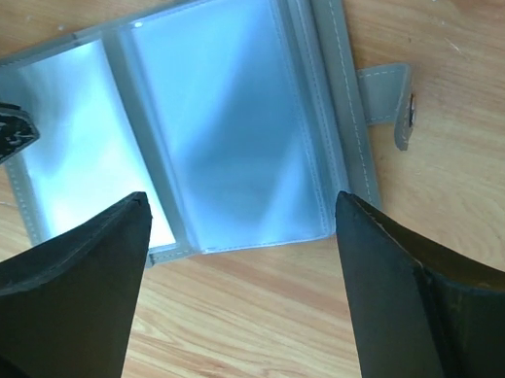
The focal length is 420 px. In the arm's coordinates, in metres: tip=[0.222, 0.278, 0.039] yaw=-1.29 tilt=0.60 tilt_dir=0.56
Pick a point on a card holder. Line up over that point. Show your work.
Card holder: pixel (193, 103)
Where the gripper would land: (235, 188)
Offset right in the picture ≈ -0.015 m
Offset up in the picture ≈ 0.034 m
Picture right, in the arm's axes = (cos(yaw), sin(yaw)) = (cos(-1.29), sin(-1.29)) = (0.277, -0.961)
Picture up, in the arm's axes = (-sin(yaw), cos(yaw)) = (0.961, 0.277)
Move = offset right * picture right + offset up * picture up = -0.015 * (0.277, -0.961) + 0.034 * (0.961, 0.277) = (0.029, 0.024) m
New position = tip + move = (0.222, 0.278) + (0.029, 0.024) = (0.251, 0.302) m
Distance to move = sqrt(0.029^2 + 0.024^2) = 0.038 m
Lined up already (within 0.02 m)? 0.038 >= 0.02, so no
